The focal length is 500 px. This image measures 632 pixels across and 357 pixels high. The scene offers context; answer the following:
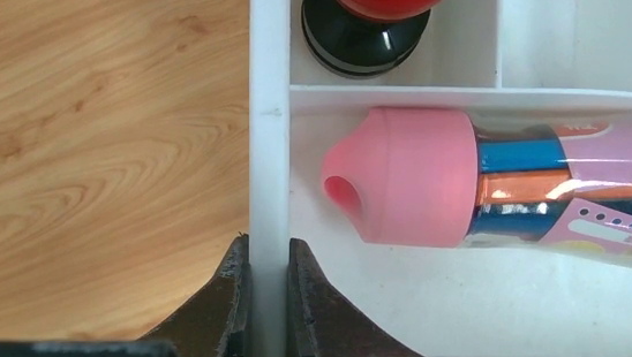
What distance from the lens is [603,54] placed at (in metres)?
0.218

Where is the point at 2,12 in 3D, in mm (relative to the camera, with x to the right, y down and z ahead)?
(-257, -137, 389)

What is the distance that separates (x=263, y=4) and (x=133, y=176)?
0.306 meters

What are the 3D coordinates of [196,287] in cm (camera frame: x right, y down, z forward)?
(-9.7, 8.8, 39.4)

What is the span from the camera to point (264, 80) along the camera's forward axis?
11.9 cm

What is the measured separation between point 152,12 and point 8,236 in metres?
0.221

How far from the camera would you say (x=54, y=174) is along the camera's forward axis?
392mm

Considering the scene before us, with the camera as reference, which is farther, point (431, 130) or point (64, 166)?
point (64, 166)

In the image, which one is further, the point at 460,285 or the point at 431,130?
the point at 460,285

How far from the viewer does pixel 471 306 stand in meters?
0.208

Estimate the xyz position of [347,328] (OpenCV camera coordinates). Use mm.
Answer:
(5, 25, 82)

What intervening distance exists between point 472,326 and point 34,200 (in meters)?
0.352

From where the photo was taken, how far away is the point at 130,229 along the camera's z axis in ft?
1.289

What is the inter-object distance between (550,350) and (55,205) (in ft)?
1.191

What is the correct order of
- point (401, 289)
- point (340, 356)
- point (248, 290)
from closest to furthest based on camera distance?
point (340, 356)
point (248, 290)
point (401, 289)

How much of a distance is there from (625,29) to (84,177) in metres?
0.367

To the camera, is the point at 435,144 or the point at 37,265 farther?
the point at 37,265

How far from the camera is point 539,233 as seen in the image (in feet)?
0.518

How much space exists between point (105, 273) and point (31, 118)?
0.465 ft

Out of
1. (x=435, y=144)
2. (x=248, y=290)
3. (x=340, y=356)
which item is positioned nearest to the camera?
(x=340, y=356)

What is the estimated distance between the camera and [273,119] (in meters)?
0.119

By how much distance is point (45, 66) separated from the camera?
0.390 meters

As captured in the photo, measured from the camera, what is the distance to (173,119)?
15.38 inches
